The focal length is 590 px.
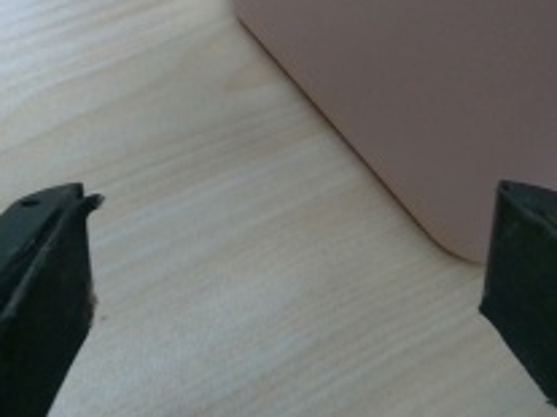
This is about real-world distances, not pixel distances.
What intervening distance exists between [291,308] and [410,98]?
0.064 m

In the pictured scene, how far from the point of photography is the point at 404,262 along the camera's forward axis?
0.559ft

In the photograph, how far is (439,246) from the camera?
174 millimetres

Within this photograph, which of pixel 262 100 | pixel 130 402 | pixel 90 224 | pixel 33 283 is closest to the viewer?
pixel 33 283

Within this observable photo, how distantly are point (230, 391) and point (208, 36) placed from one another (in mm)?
123

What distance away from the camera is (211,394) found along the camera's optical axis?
0.148 m

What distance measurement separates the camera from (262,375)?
0.151 meters

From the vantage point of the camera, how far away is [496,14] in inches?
4.09

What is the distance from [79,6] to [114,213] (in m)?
0.090

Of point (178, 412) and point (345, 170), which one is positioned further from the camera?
point (345, 170)

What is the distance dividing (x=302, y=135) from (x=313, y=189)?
0.066 feet

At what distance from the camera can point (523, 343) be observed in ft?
0.302

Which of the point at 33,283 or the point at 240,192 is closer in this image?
the point at 33,283

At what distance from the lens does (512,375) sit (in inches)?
6.20

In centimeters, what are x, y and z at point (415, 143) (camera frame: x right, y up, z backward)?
(3.7, 1.8, -16.1)

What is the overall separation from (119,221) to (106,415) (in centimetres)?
5.3

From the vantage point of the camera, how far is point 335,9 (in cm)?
16.3

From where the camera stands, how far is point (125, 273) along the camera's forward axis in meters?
0.161

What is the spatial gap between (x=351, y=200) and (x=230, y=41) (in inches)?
2.95

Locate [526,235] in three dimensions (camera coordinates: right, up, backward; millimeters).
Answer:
(37, -4, -89)

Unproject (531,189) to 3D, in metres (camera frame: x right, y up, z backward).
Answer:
(0.040, 0.003, -0.095)

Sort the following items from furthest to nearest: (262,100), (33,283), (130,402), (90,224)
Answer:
1. (262,100)
2. (90,224)
3. (130,402)
4. (33,283)

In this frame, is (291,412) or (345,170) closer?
(291,412)
